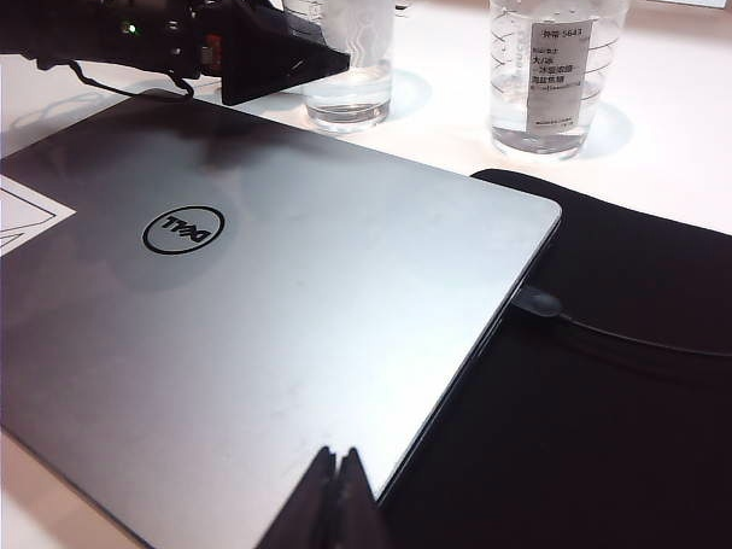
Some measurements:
Measured against the claw, the laptop @ [265, 331] lies left.
The approach-axis offset between the TCP and the laptop @ [265, 331] is 11.5 cm.
Moving straight along its axis, the tool tip reaches the level of the coffee cup @ [350, 41] after 31.5 cm.
